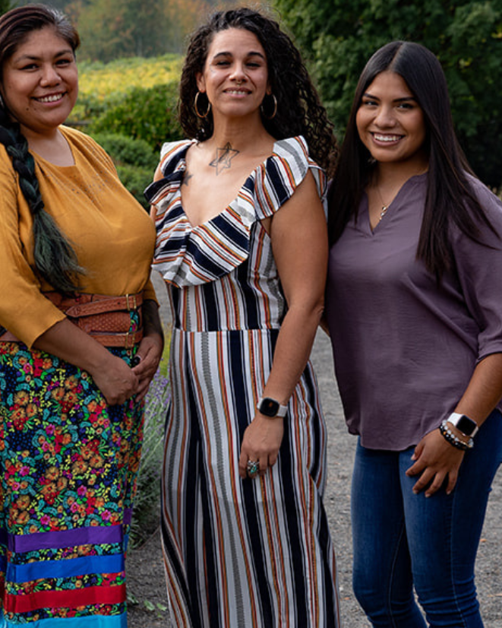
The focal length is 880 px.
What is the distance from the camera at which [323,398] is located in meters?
6.82

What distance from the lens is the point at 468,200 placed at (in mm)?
2191

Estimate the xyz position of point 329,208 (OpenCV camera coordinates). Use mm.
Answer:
(225, -300, 2504)

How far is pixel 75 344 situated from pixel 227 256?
1.52 feet

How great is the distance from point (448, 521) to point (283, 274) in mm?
775

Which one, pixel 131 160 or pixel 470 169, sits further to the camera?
pixel 131 160

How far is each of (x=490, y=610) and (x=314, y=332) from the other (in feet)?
5.97

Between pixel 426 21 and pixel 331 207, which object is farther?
pixel 426 21

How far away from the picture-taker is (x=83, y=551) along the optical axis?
91.4 inches

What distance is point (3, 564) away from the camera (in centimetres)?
238

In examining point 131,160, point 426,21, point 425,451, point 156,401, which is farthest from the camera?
point 426,21

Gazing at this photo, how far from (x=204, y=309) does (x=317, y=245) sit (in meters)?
0.36

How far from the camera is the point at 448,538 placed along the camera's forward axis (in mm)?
2206

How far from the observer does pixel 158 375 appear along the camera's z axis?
4898 millimetres

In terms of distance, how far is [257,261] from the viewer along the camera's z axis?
7.92 ft

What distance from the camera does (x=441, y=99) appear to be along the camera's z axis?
7.50 feet

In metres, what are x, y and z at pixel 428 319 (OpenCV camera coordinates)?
(0.45, 0.01, 2.21)

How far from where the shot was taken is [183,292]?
2481 millimetres

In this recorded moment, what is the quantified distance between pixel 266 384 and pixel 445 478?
0.53 meters

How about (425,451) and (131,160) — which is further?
(131,160)

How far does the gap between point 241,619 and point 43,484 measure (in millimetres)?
706

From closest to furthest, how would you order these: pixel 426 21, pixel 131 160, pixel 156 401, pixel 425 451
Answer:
pixel 425 451, pixel 156 401, pixel 131 160, pixel 426 21

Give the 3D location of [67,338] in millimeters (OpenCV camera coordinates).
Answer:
(-470, 63, 2264)
